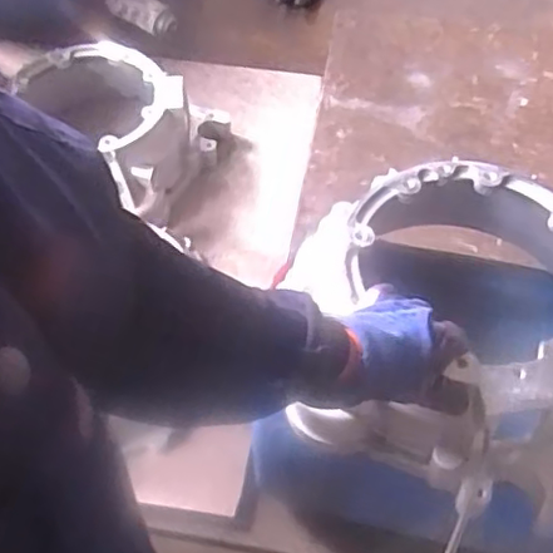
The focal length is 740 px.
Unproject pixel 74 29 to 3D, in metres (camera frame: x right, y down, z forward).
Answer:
(-0.370, -0.453, 1.363)

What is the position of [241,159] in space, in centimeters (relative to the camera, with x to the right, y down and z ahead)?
(-5.7, -19.1, 120.9)

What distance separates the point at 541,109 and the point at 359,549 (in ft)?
2.719

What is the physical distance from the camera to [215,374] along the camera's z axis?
45.0 cm

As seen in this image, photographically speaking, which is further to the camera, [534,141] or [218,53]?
[218,53]

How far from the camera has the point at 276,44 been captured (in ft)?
4.536

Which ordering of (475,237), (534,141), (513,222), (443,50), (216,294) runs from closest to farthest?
(216,294)
(513,222)
(475,237)
(534,141)
(443,50)

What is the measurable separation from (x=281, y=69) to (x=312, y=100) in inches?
4.31

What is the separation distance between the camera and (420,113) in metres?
1.253

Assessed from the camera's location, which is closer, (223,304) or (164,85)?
(223,304)

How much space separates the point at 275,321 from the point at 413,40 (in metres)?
1.075

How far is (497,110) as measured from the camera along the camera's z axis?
1271 millimetres

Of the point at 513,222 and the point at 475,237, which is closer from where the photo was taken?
the point at 513,222

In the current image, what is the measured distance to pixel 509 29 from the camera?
1.410 m

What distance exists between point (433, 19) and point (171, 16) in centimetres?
49.5

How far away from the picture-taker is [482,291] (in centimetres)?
81.6

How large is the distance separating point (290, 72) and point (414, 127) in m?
0.259

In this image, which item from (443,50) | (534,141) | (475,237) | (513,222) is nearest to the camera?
(513,222)

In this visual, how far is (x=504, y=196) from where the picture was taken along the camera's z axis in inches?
30.38

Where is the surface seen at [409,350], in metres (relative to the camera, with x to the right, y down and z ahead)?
(0.101, 0.056, 0.558)

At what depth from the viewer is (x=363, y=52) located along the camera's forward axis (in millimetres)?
1379

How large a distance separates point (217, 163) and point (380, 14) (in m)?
0.510

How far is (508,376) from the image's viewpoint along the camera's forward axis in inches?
23.54
